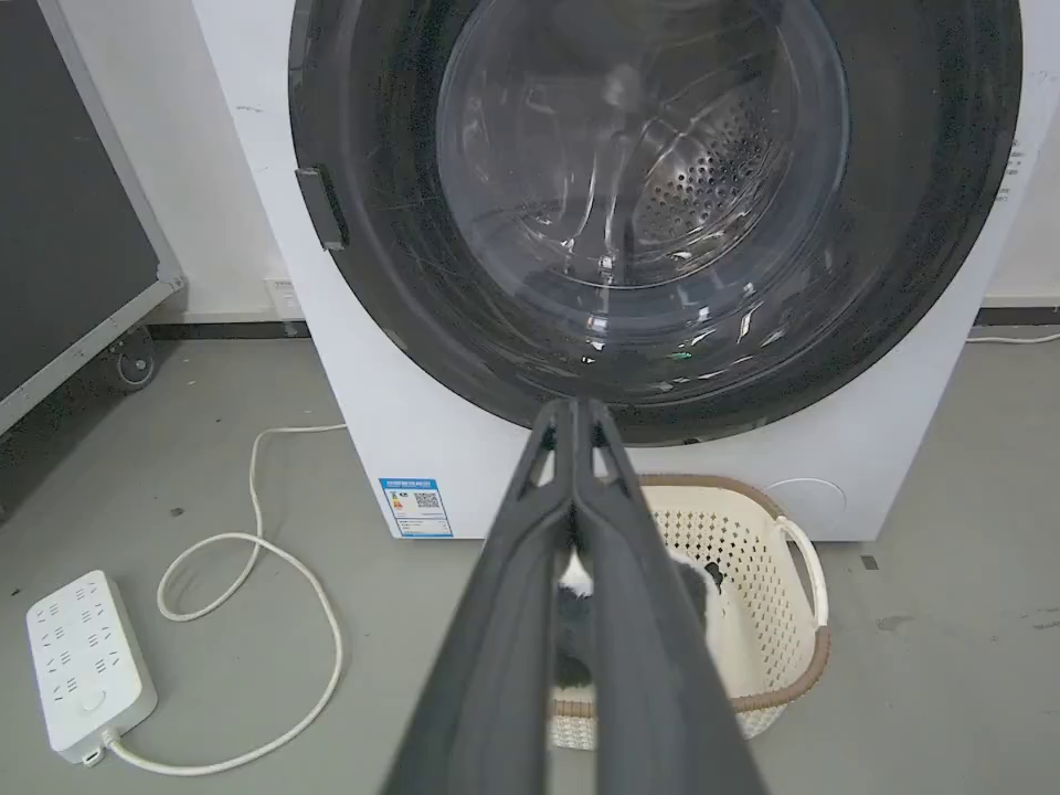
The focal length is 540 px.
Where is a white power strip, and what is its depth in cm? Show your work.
Position in the image: (89, 669)
Opposite edges: (39, 688), (137, 651)
Span in pixels = √((137 - 39)² + (688 - 651)²) = 105 px
Real span ≈ 11.0 cm
Depth = focal length × real span / span in pixels = 540 × 11.0 / 105 = 56.6 cm
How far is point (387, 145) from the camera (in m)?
0.39
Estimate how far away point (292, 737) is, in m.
0.54
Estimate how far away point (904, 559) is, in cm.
66.6
